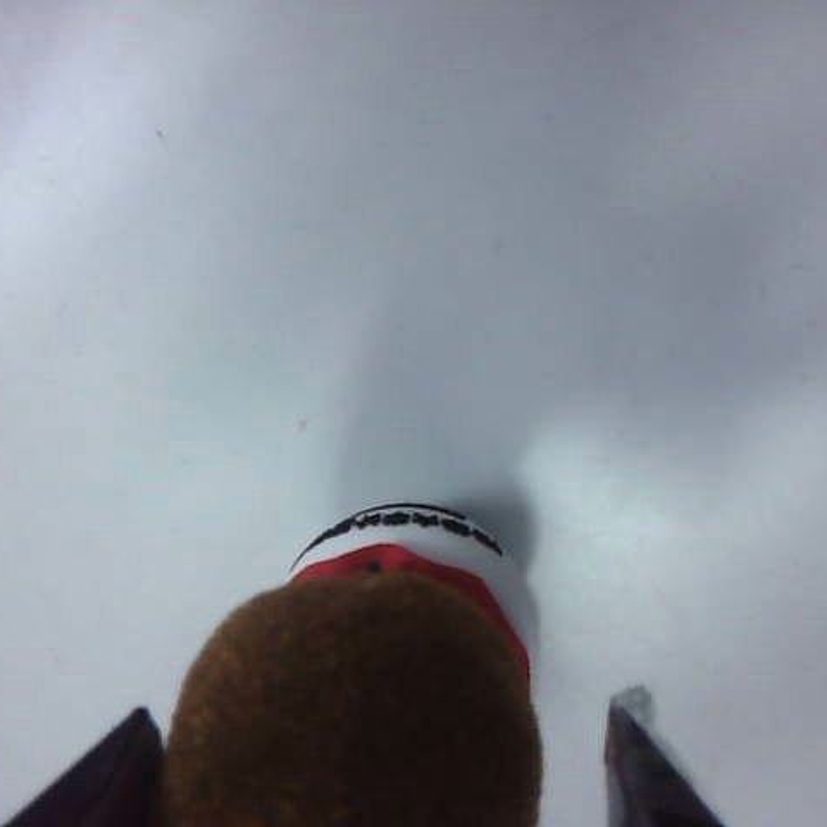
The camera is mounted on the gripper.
**From the end effector's own viewpoint, up or down to point at the fruit at (355, 707)? Answer in a sentence.**
I'd say up.

